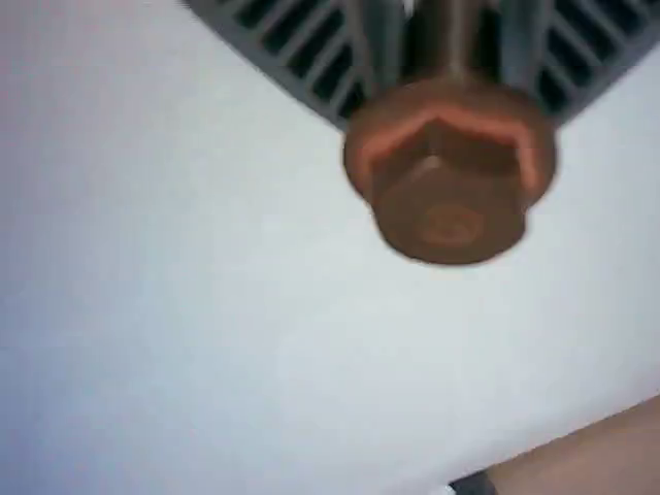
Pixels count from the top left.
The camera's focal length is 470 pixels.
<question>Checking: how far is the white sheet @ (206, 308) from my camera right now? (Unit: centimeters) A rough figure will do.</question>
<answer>That's 30 centimeters.</answer>
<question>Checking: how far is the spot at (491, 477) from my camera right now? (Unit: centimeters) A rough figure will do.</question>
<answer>That's 28 centimeters.</answer>
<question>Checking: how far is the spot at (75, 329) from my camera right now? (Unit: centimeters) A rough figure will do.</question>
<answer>That's 31 centimeters.</answer>
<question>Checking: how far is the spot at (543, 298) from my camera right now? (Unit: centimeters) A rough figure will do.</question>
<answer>That's 28 centimeters.</answer>
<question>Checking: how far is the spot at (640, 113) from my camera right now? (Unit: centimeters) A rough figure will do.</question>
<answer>That's 27 centimeters.</answer>
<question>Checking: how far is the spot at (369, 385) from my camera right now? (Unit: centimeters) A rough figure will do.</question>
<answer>That's 29 centimeters.</answer>
